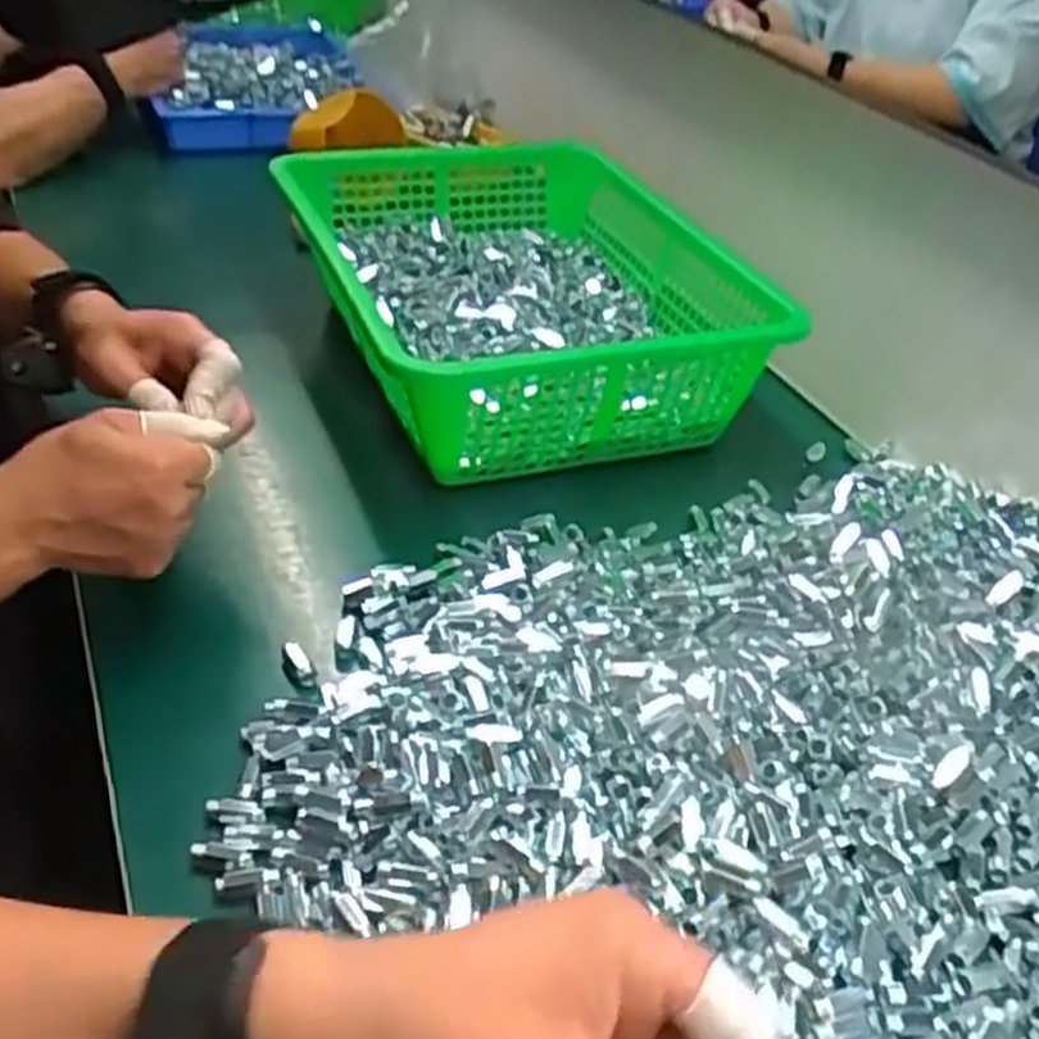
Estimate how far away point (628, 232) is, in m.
0.754
